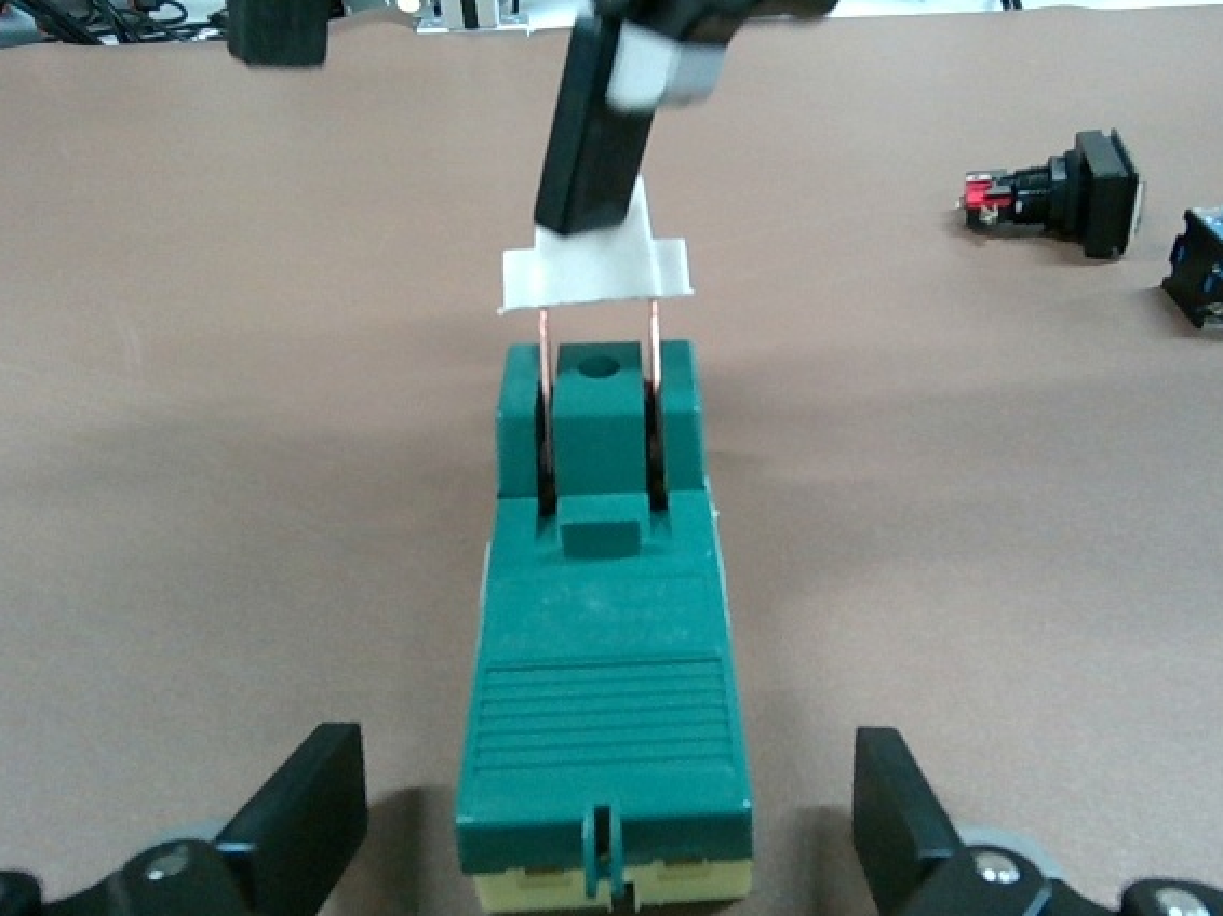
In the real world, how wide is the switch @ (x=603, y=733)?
4.2 centimetres
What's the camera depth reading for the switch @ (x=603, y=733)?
12.7 centimetres
